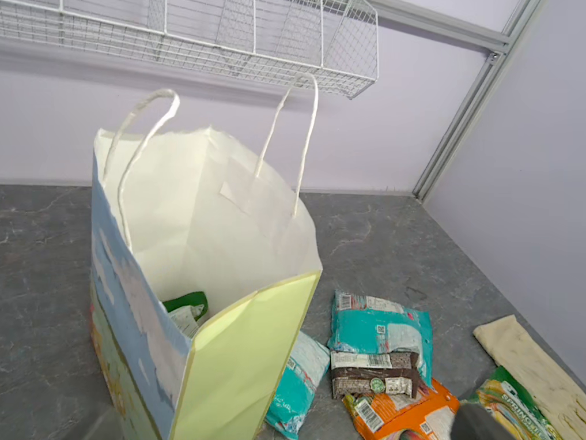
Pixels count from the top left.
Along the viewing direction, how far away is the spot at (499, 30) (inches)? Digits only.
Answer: 34.4
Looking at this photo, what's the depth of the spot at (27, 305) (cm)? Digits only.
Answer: 47.7
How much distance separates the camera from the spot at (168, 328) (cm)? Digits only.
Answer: 22.5
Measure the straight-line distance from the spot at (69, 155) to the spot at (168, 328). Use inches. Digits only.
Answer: 22.0
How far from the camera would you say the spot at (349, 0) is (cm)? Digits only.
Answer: 65.5
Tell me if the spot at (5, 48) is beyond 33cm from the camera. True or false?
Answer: true
